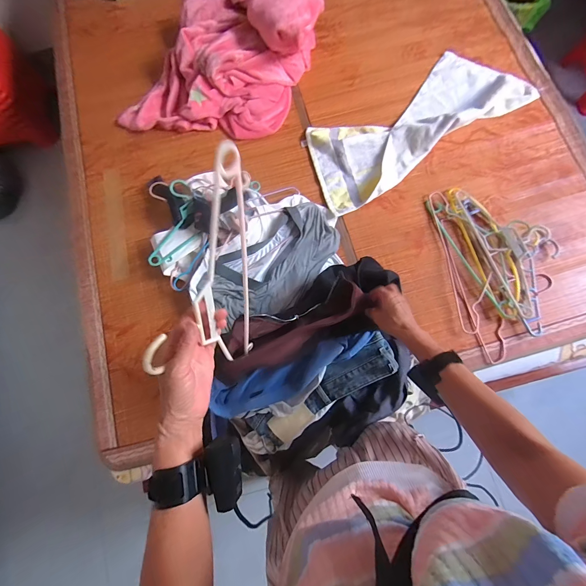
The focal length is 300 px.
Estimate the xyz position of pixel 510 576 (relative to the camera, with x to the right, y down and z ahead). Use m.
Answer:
(0.120, 0.156, 0.165)

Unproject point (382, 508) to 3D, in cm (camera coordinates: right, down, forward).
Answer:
(9.2, 22.0, 30.5)

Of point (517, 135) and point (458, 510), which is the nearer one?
point (458, 510)

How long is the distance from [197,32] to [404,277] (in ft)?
3.100

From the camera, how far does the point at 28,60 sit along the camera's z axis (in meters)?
1.426

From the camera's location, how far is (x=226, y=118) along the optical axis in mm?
910

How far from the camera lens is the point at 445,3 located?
1021 millimetres

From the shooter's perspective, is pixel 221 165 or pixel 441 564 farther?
pixel 221 165

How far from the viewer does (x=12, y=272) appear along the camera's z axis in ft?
4.949

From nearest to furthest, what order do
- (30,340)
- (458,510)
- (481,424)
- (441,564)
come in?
(441,564)
(458,510)
(481,424)
(30,340)

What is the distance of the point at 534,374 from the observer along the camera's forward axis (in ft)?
2.728

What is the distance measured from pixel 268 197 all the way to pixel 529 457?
76.1 cm

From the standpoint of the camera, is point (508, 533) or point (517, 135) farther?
point (517, 135)

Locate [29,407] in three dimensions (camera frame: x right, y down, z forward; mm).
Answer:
(-1311, 571, 1486)

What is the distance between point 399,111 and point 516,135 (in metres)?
0.353

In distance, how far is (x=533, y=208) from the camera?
823 mm

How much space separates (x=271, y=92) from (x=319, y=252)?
0.530 meters

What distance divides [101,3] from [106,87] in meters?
0.340

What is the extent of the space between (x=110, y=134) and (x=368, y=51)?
0.887 metres

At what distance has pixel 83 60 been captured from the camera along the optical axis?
3.225 ft

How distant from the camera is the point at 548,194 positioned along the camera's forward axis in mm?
836

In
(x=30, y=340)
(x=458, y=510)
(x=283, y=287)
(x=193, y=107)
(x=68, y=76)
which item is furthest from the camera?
(x=30, y=340)

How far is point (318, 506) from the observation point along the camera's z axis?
12.86 inches
